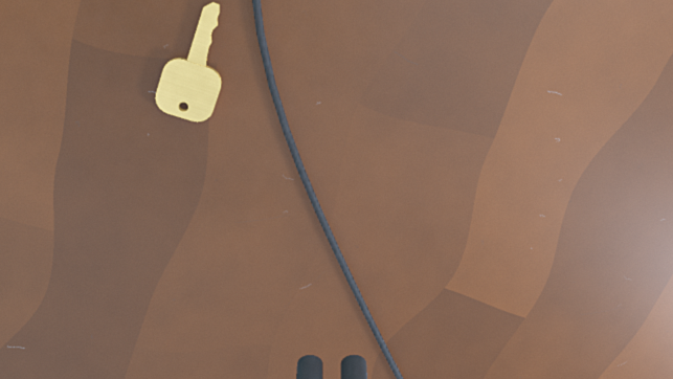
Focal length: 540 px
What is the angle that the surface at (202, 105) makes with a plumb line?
approximately 90 degrees
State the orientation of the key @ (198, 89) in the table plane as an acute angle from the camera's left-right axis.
approximately 69 degrees
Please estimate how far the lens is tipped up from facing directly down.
approximately 25 degrees
